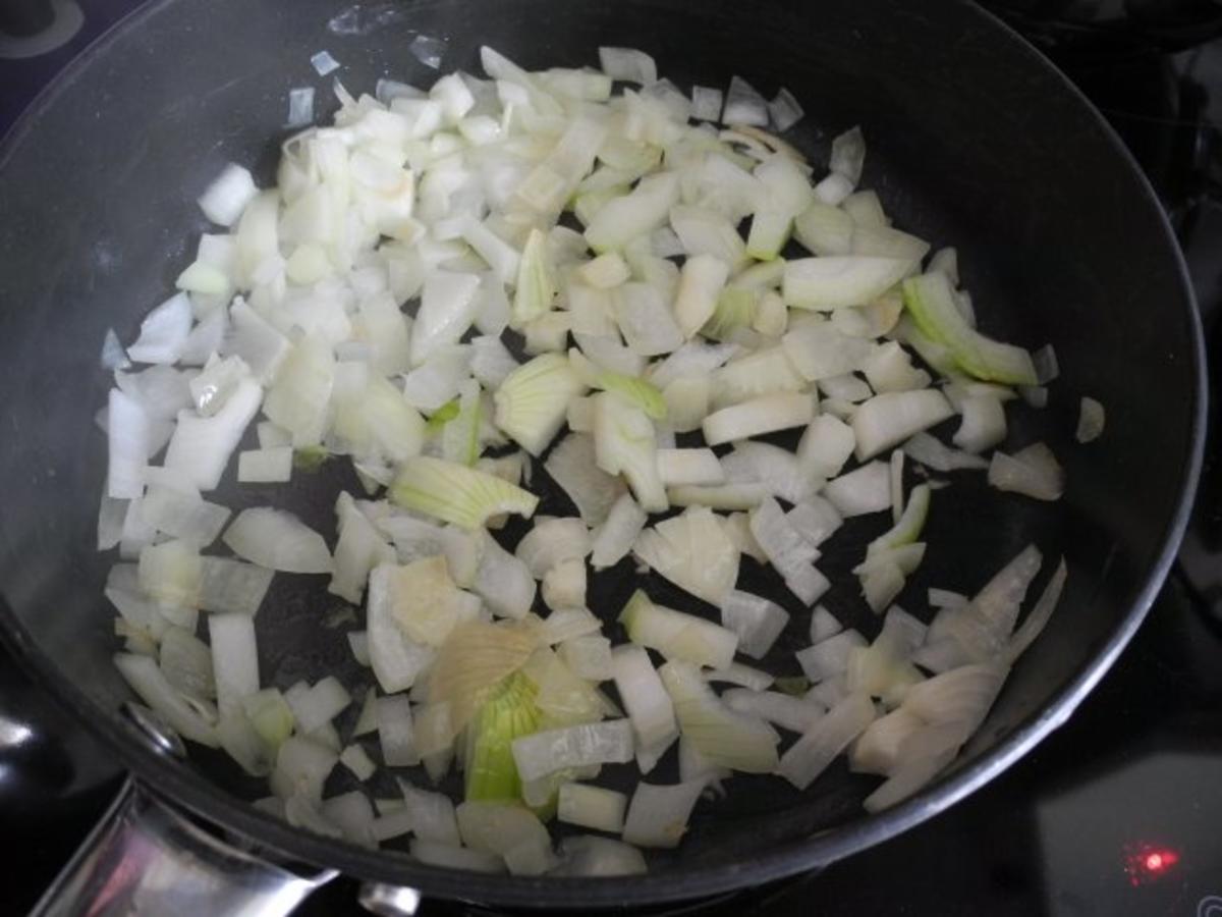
At what distance from the camera does the white onion piece at (573, 747) appear? [cm]

35.6 centimetres

Estimate depth: the diced onion piece at (457, 493). [cm]

38.2 centimetres

How far does the camera sit from pixel (454, 300)? [cm]

40.8 centimetres

dist the diced onion piece at (457, 493) to the white onion piece at (573, 747)? [cm]

6.0 centimetres

Quick check: how far is pixel (556, 687) from pixel (454, 300)? [cm]

9.5 centimetres

I'm checking: pixel (357, 712) further than 20 centimetres from the camera?

Yes

